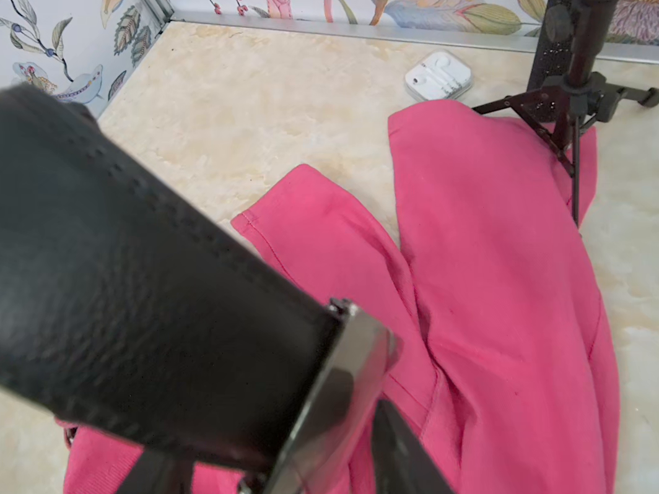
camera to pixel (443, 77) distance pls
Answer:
Somewhere near 457 millimetres.
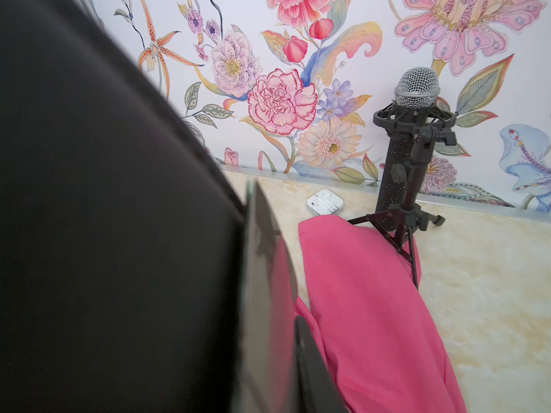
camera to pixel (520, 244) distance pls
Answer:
Somewhere near 381 millimetres.
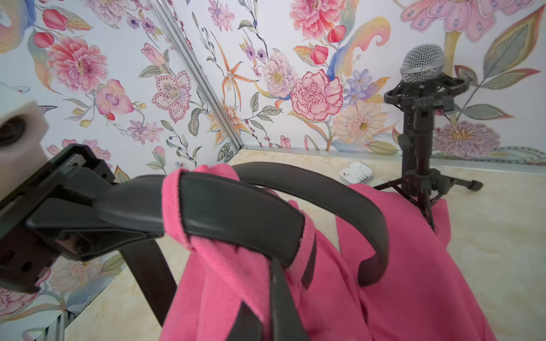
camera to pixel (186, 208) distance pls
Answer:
Somewhere near 83 millimetres.
